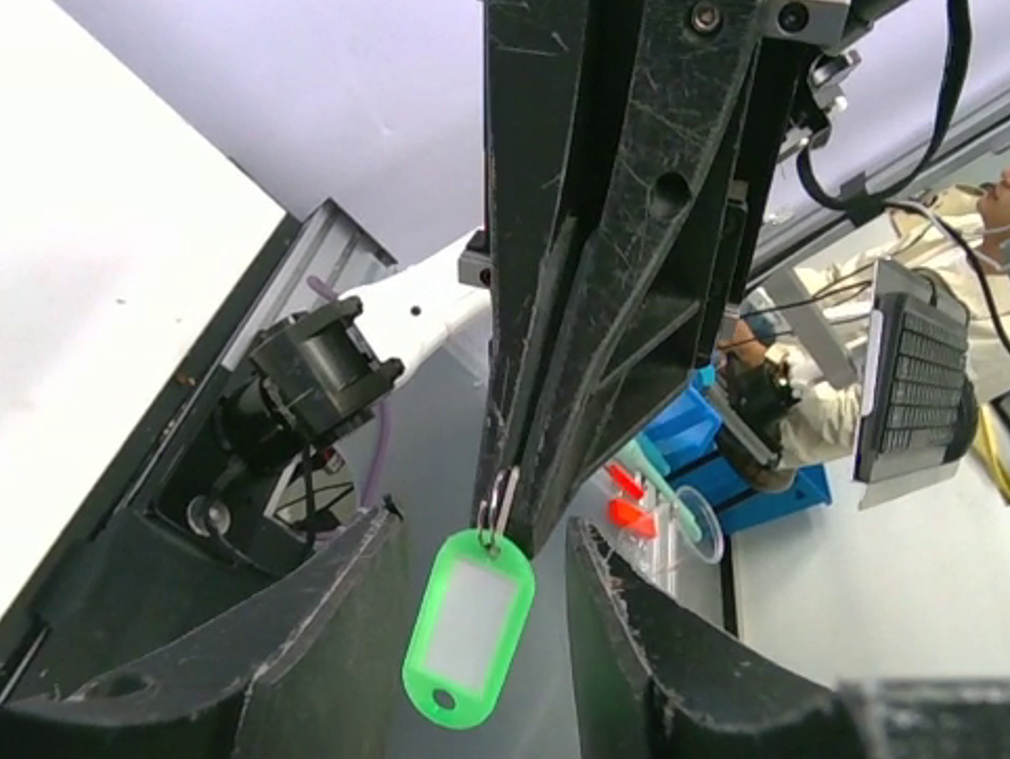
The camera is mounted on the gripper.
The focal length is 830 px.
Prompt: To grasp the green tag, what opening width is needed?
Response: 0.9 inches

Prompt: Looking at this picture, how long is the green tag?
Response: 1.7 inches

